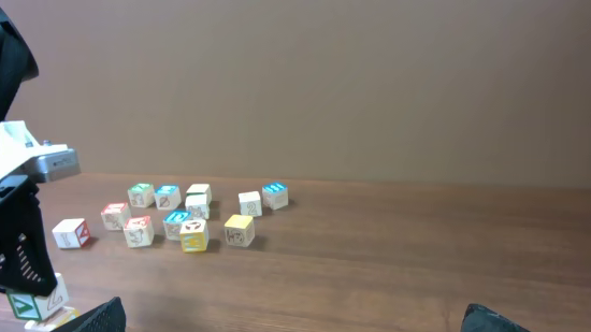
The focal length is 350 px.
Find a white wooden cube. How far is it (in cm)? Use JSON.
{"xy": [71, 231], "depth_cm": 46.0}
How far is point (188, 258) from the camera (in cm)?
43.8
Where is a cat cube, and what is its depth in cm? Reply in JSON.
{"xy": [240, 232], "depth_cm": 44.8}
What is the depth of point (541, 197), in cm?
53.7
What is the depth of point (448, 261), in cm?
40.6
